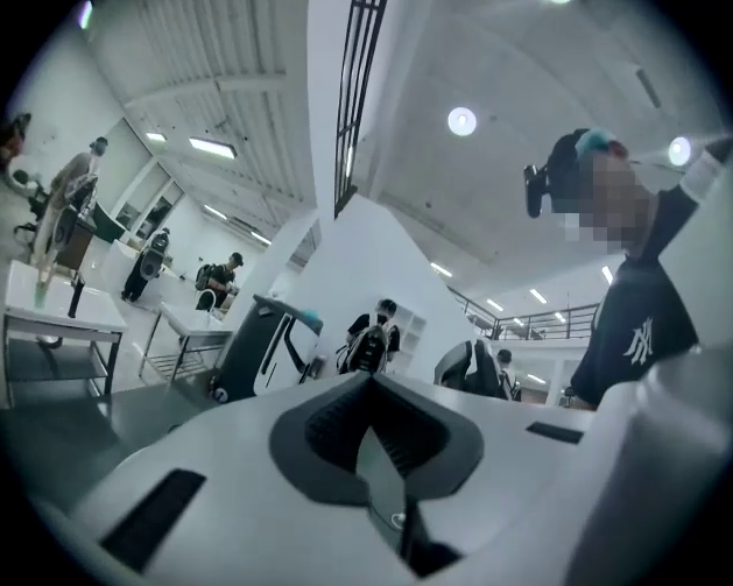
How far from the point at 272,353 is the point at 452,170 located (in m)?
5.08

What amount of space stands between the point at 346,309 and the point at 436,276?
1.85 m

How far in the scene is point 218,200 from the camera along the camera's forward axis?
151.77 inches

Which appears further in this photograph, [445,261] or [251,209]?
[445,261]

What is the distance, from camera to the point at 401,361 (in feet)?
8.84

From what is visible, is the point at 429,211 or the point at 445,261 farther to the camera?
the point at 445,261

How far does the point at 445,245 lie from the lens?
609.5 centimetres

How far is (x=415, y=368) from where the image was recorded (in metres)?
2.72

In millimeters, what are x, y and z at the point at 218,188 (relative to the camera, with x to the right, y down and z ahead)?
(-3651, -2573, 3169)

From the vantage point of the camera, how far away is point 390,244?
126.92 inches

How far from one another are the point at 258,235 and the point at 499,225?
22.531 feet

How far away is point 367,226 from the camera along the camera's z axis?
3222 millimetres

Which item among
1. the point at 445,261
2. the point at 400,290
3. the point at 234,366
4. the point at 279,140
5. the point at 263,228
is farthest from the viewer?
the point at 445,261

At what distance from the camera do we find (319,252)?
9.715 ft

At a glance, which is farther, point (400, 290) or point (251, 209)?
point (251, 209)

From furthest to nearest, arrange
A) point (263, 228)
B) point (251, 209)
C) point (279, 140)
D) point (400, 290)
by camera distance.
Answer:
1. point (263, 228)
2. point (251, 209)
3. point (400, 290)
4. point (279, 140)

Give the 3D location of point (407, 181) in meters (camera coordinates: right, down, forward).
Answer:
(1.183, -3.245, 4.518)

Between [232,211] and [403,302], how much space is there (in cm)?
522.1

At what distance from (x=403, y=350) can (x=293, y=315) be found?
1919 mm

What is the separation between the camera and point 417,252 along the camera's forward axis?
3.31 metres

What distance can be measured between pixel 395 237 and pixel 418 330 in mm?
1792

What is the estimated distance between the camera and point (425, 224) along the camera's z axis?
5653 millimetres

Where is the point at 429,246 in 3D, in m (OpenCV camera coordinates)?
(2.489, -1.844, 6.613)
